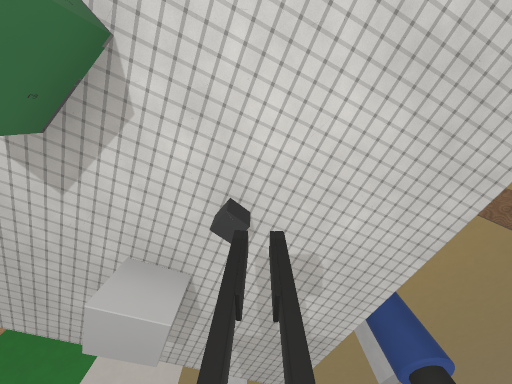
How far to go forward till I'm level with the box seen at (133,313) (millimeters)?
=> 30 mm
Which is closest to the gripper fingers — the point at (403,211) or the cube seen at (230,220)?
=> The cube seen at (230,220)
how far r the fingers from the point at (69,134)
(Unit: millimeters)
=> 196 mm
